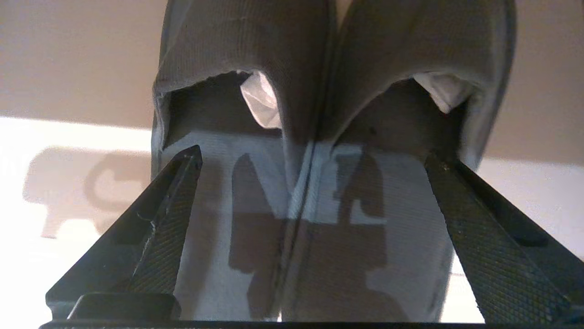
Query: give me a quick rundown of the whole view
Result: A dark grey cloth item lies on a light surface, with its top end folded over into two rounded flaps and a bit of white showing under each. A seam or crease runs down the middle. Black ribbed gripper fingers come in from the left and right, casting shadows on the cloth and the surface.
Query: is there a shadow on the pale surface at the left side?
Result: Yes, there's one at the left.
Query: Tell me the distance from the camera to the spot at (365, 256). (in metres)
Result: Around 0.158 metres
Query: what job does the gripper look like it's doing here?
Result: It seems to be folding or handling a dark piece of fabric.
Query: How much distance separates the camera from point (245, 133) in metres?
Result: Around 0.156 metres
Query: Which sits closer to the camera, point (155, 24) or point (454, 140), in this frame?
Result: Point (454, 140)
